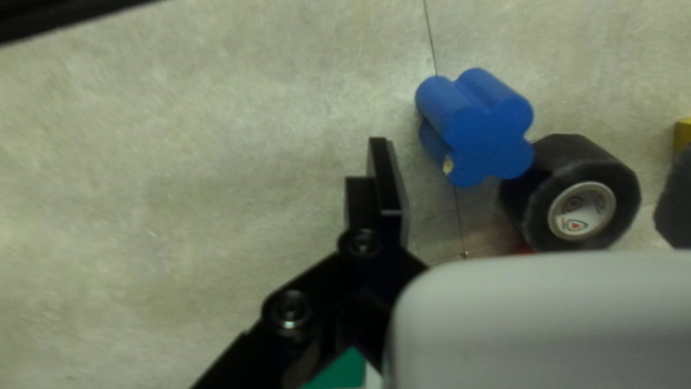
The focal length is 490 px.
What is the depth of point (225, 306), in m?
0.271
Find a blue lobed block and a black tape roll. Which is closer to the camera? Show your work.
Blue lobed block: pixel (480, 131), depth: about 19.3 cm
Black tape roll: pixel (581, 195), depth: about 22.7 cm
Compare the depths: 19.3 < 22.7
Closer to the camera: blue lobed block
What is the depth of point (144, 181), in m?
0.235
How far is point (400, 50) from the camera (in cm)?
21.9
